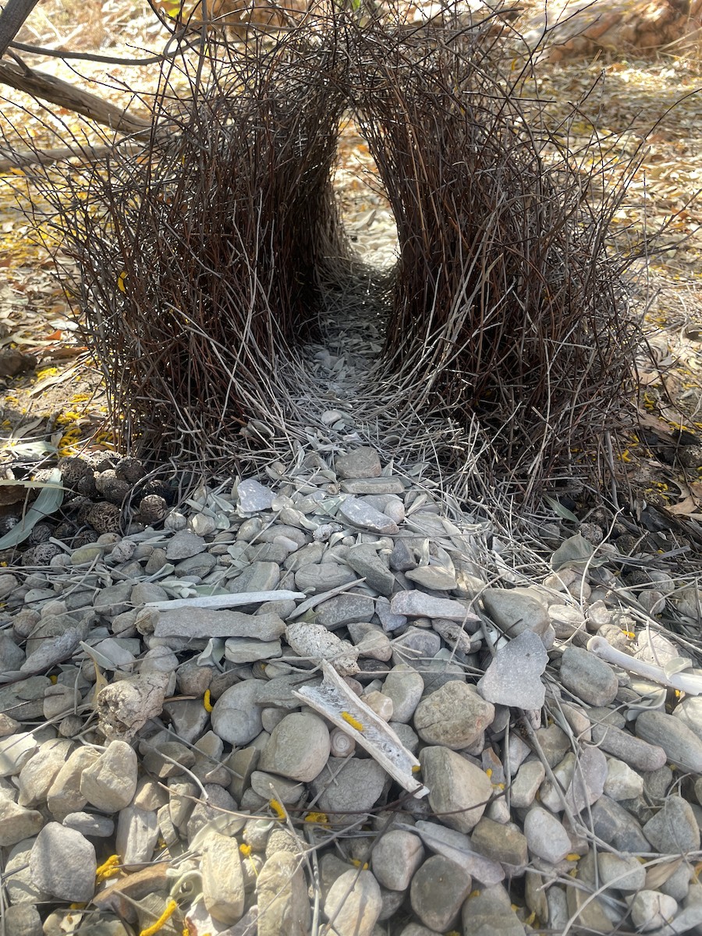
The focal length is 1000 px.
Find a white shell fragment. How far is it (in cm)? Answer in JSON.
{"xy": [363, 727], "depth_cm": 58.9}
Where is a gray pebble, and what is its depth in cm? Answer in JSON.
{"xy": [217, 624], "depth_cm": 65.1}
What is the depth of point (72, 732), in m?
0.616
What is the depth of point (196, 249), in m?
0.814
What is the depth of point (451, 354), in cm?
85.0
